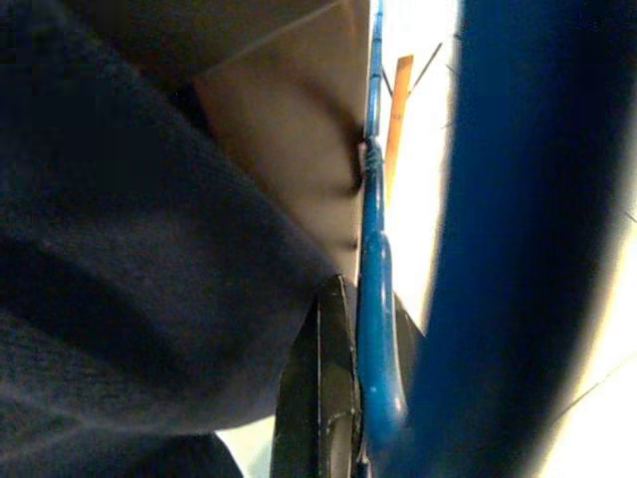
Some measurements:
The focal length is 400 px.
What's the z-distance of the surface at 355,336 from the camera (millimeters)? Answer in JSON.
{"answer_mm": 72}
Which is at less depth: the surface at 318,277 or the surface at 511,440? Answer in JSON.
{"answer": "surface at 511,440"}
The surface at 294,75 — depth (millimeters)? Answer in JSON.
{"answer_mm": 71}
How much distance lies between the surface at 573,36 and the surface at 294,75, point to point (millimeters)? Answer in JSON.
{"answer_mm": 45}
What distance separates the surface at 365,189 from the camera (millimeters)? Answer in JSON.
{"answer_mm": 92}
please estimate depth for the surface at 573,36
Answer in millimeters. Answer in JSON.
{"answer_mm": 62}
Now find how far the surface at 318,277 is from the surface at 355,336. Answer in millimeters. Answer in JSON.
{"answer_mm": 26}
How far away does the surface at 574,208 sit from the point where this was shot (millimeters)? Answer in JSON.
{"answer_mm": 62}
